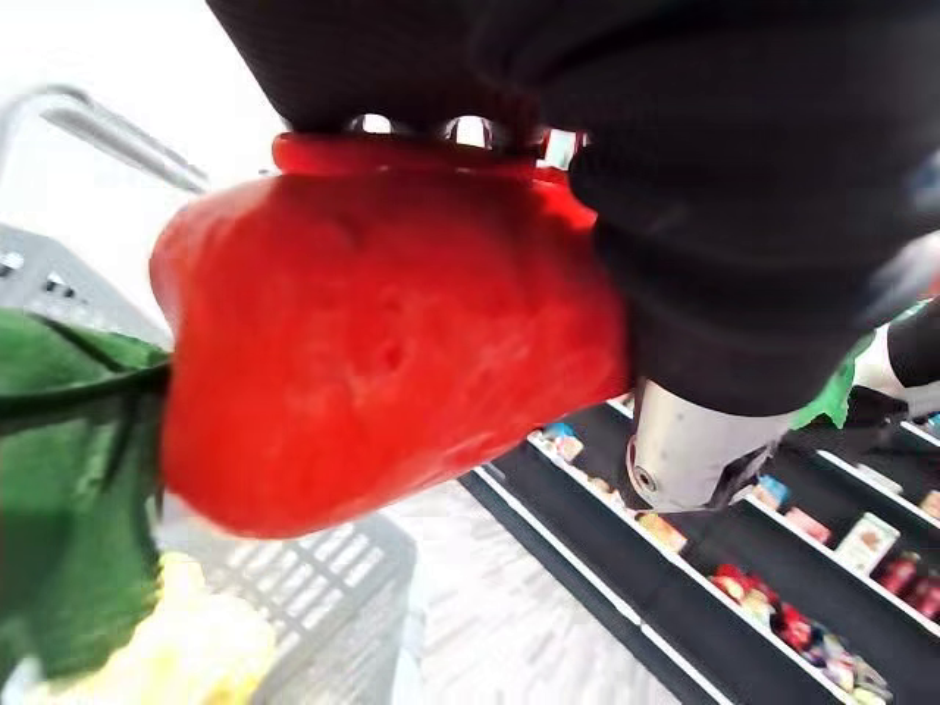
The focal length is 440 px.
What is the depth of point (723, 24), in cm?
4.1
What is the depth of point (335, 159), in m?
0.078
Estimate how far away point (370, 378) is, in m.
0.063
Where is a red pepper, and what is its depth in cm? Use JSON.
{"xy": [387, 307], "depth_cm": 6.4}
